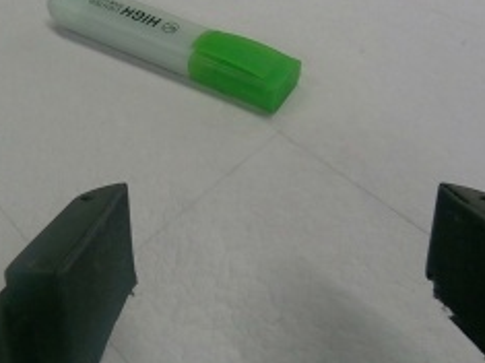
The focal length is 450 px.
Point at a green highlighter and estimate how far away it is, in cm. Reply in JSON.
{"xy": [217, 58], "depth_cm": 17.6}
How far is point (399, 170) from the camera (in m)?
0.163
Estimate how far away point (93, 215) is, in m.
0.081
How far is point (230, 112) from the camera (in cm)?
18.0
